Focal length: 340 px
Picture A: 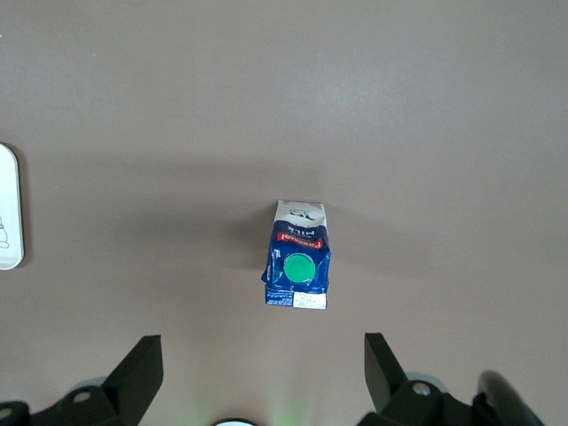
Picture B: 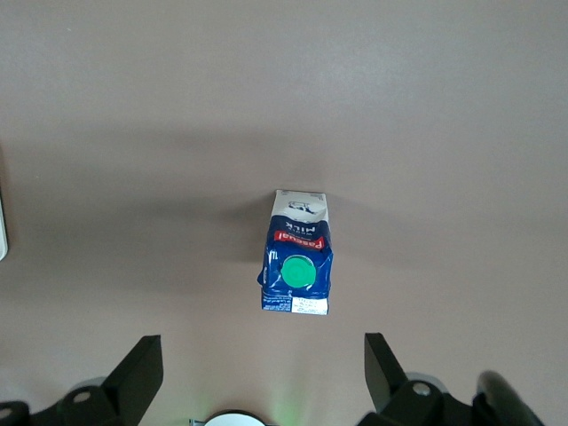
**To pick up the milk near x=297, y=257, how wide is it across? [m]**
Around 0.070 m, I'd say.

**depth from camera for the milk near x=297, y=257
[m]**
It's roughly 0.347 m from the lens.

